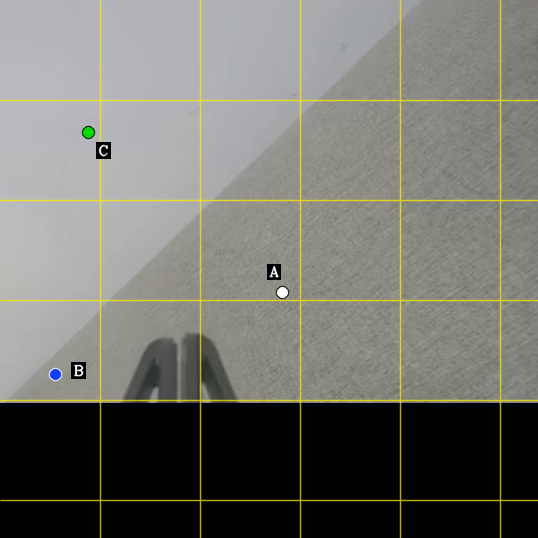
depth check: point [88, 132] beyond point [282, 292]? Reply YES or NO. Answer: YES
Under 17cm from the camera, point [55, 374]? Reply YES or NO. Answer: NO
